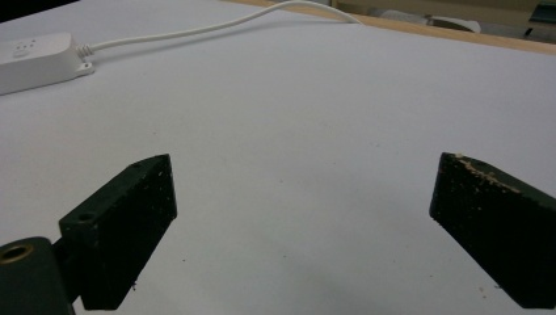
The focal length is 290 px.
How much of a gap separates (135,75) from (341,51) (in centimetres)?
25.1

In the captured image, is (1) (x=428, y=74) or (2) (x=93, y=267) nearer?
(2) (x=93, y=267)

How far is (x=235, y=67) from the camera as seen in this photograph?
0.336m

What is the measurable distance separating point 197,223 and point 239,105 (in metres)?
0.134

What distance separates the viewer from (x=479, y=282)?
14.1 cm

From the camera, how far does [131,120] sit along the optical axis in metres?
0.264

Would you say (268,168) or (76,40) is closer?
(268,168)

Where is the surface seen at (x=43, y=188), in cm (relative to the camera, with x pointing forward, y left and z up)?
(20.4, 16.8, -2.2)

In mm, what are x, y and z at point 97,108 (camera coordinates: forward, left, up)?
(283, 179, 49)

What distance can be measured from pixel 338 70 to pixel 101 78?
0.903 feet

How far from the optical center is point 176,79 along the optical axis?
0.321m

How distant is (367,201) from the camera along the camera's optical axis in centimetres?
18.2

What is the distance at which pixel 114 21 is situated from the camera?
0.494 m

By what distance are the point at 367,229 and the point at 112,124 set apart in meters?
0.237

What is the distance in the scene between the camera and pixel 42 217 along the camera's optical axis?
185mm

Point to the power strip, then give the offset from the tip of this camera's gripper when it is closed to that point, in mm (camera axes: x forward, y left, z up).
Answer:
(33, 55), offset (197, 275, 117)

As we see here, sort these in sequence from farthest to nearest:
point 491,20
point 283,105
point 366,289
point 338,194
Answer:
1. point 491,20
2. point 283,105
3. point 338,194
4. point 366,289

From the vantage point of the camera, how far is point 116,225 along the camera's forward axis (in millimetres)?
67
